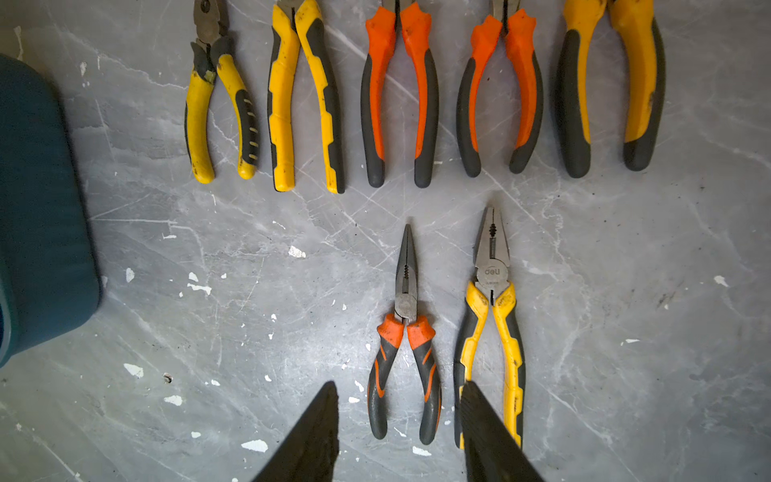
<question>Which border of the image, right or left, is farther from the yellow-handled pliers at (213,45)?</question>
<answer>right</answer>
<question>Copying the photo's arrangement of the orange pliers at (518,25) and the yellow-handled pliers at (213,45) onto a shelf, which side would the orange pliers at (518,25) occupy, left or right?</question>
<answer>right</answer>
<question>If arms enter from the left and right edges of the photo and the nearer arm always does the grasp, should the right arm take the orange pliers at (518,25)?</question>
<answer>yes</answer>
